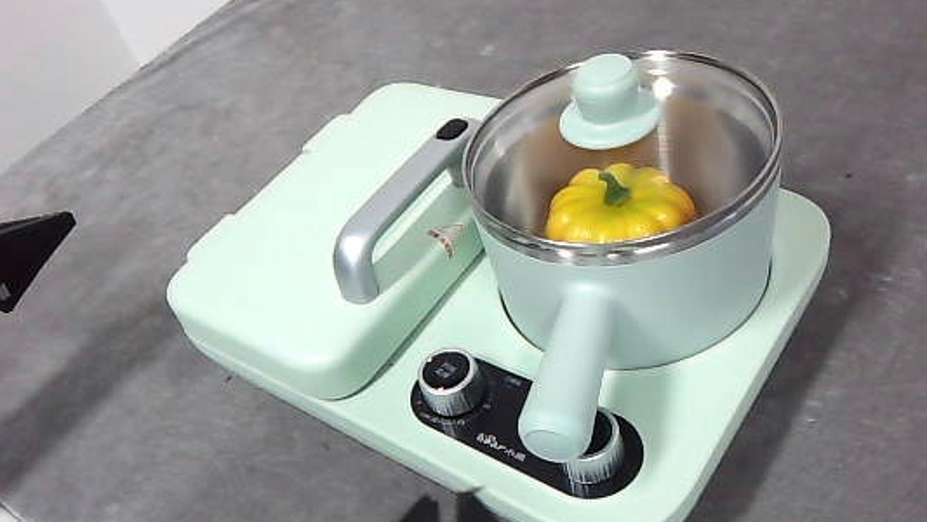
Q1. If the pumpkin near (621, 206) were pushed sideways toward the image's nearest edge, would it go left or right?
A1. right

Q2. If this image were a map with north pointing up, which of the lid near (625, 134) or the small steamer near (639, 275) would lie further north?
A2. the lid

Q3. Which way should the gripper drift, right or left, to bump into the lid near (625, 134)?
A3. right

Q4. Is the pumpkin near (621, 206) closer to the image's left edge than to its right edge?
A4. no

